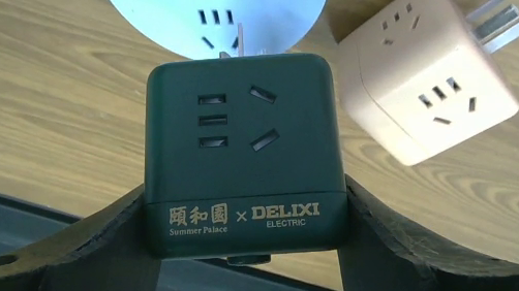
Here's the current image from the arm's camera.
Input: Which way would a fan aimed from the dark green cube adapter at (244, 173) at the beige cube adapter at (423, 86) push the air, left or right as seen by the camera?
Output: right
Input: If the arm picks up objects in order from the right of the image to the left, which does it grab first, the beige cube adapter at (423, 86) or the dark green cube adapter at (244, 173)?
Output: the beige cube adapter
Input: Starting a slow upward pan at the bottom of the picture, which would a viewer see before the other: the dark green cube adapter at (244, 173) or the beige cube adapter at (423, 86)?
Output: the dark green cube adapter
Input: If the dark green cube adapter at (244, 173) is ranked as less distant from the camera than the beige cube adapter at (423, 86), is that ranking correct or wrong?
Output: correct
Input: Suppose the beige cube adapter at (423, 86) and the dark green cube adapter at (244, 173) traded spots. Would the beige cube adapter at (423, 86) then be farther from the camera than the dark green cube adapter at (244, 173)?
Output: no
